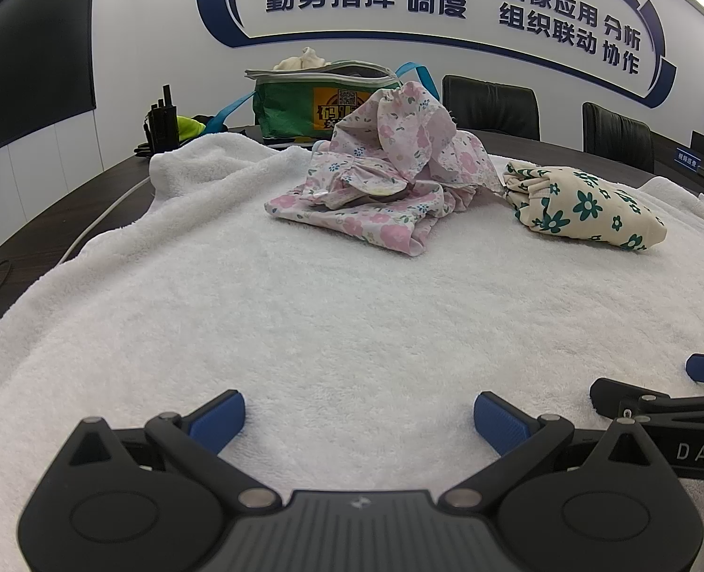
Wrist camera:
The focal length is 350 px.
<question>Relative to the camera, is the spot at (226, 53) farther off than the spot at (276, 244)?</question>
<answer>yes</answer>
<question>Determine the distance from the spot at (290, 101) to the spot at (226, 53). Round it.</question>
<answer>7 feet</answer>
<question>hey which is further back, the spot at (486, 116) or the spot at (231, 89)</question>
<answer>the spot at (231, 89)</answer>
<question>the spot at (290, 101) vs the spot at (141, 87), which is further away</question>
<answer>the spot at (141, 87)</answer>
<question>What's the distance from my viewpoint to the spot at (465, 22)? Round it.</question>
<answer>6 feet</answer>
